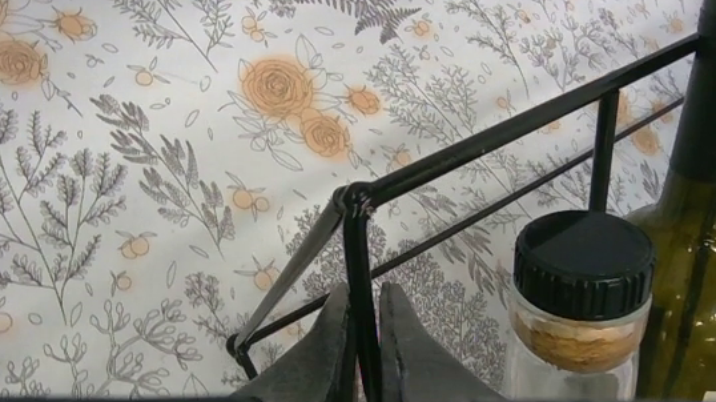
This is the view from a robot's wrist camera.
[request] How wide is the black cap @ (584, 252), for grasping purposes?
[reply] 0.030 m.
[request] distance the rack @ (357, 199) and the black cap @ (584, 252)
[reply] 0.051 m.
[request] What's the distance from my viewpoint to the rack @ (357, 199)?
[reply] 0.114 m.
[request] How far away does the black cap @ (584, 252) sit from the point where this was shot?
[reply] 0.125 m.
